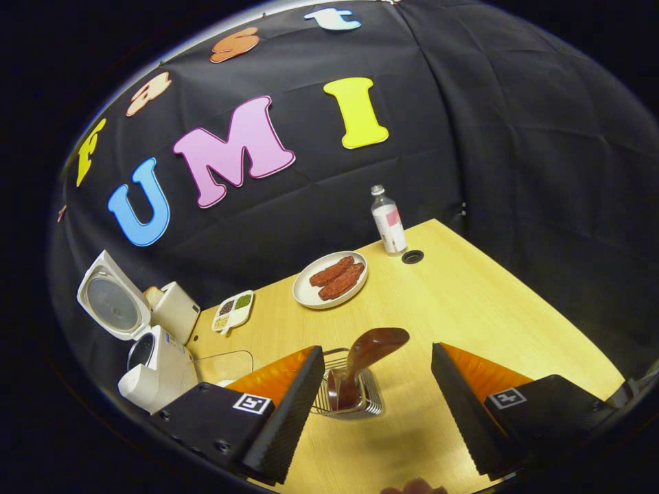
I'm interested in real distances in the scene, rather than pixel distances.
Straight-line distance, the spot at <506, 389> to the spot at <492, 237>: 85 centimeters.
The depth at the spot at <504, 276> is 30 centimeters.
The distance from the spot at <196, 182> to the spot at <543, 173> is 108 centimeters.
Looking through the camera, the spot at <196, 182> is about 60 centimeters away.
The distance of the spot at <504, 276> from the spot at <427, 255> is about 19 centimeters.
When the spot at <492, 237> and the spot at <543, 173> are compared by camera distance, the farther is the spot at <492, 237>.
